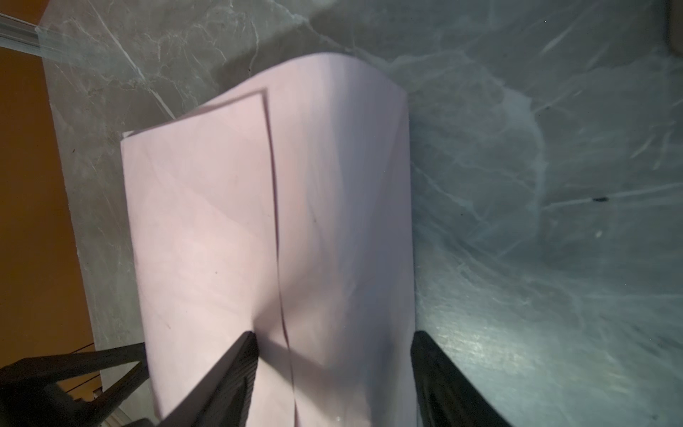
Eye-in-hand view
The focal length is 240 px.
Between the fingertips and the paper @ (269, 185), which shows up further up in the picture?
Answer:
In the picture, the paper @ (269, 185) appears further up.
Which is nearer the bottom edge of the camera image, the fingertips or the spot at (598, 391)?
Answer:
The spot at (598, 391) is nearer the bottom of the camera image than the fingertips.
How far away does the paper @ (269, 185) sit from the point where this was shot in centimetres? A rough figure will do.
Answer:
About 8 centimetres from the camera.
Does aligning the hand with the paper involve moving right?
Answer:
no
